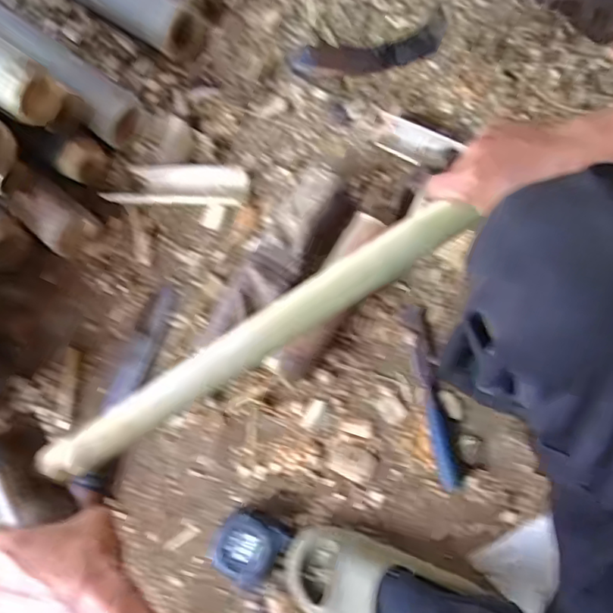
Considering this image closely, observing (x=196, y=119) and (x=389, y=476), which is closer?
(x=389, y=476)

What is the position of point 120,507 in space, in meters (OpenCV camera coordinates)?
(-0.233, 0.253, 0.767)

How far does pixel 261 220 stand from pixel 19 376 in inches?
14.55

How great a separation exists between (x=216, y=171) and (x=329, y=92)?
189 mm

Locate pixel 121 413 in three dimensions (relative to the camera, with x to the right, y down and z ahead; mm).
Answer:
(-144, 84, 480)

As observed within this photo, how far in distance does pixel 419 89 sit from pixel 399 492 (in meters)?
0.533

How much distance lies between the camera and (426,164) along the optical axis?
2.531ft

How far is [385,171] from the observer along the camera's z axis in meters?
0.787

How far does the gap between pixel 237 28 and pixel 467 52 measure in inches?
12.80

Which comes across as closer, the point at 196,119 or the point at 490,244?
the point at 490,244

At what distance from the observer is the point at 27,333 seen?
2.622ft

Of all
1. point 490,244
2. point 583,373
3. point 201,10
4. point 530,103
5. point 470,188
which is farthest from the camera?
point 201,10

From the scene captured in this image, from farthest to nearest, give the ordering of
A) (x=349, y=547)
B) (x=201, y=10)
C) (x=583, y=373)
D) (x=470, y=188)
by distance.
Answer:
(x=201, y=10), (x=349, y=547), (x=470, y=188), (x=583, y=373)

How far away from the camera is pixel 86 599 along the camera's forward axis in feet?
1.268

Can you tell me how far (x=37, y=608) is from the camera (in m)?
0.402

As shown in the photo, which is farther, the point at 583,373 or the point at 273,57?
the point at 273,57

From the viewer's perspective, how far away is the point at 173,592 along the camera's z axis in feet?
2.415

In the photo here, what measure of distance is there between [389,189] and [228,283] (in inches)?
9.59

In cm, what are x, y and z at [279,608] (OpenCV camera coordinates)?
(-3.1, 36.4, 71.8)

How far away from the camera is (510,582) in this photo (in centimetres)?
66.3

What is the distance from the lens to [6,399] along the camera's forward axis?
791mm

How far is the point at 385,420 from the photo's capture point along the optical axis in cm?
73.0

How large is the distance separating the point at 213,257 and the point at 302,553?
1.276 ft
